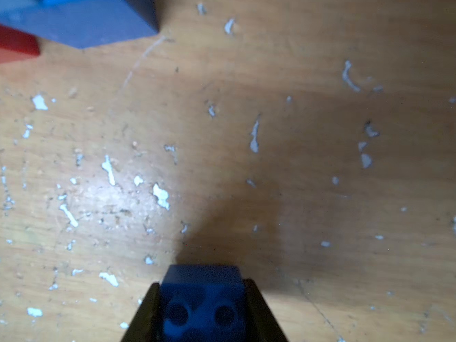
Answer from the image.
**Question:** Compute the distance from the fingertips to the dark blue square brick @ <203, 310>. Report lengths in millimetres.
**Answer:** roughly 15 mm

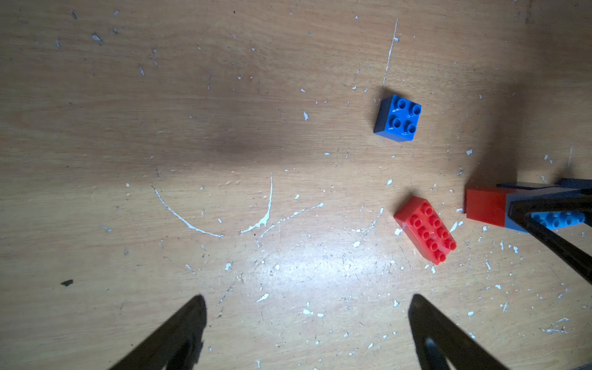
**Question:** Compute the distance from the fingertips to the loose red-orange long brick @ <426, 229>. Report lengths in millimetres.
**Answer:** roughly 174 mm

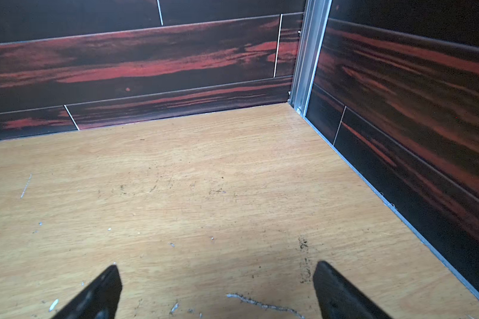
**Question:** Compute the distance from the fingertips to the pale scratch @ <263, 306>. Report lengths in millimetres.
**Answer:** roughly 105 mm

